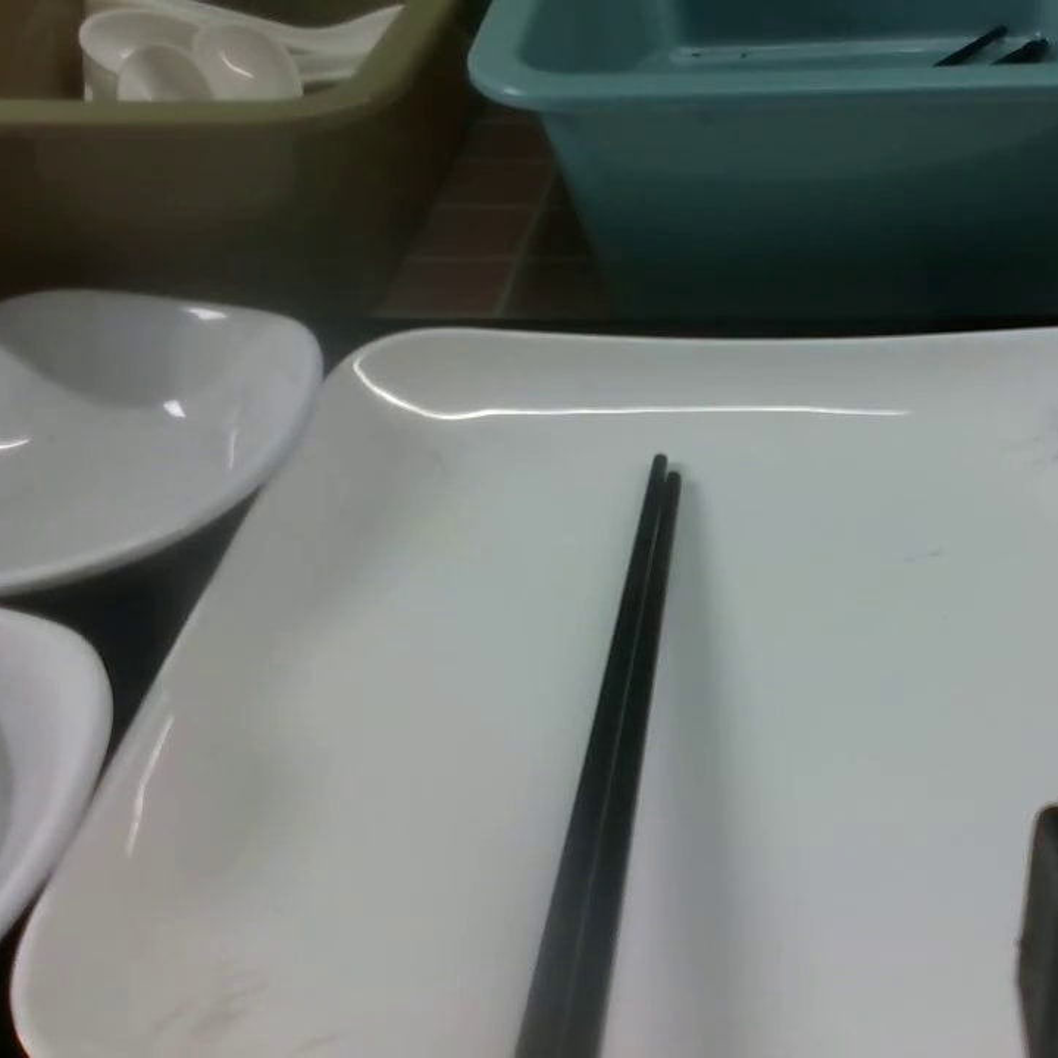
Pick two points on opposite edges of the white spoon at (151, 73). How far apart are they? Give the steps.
Real span ≈ 3.3 cm
Opposite edges: (118, 73), (203, 73)
Apparent span = 203 − 118 = 85 px
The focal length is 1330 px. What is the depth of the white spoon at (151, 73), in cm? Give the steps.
Depth = focal length × real span / apparent span = 1330 × 3.3 / 85 = 51.6 cm
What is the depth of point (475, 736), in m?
0.306
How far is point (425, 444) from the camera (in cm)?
37.7
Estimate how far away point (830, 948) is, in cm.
26.2
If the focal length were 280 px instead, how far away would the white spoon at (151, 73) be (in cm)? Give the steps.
Depth = focal length × real span / apparent span = 280 × 3.3 / 85 = 10.9 cm
